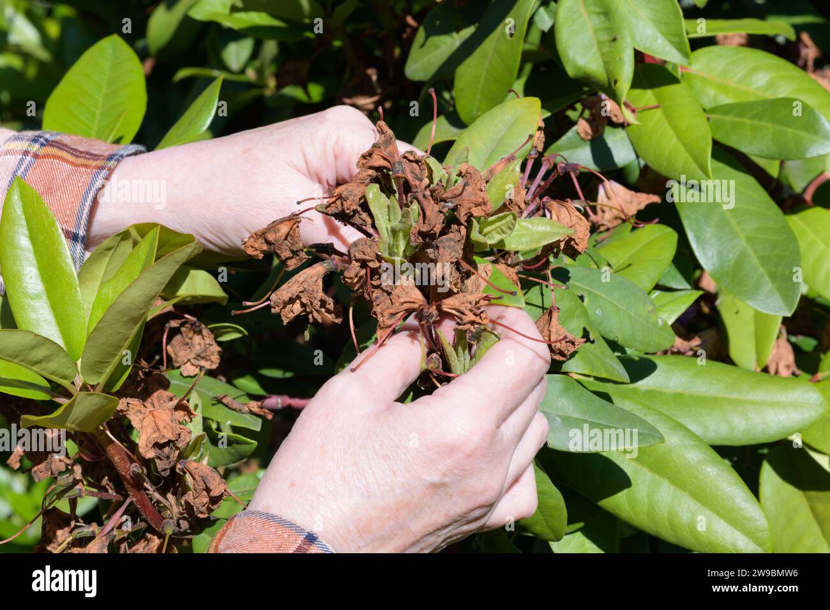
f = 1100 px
How broad is the glossy green leaf at pixel (673, 490) in inches?
The glossy green leaf at pixel (673, 490): about 1.8 inches.

How far from the camera would you say the glossy green leaf at pixel (673, 490) is in inches?
Its depth is about 19.0 inches.

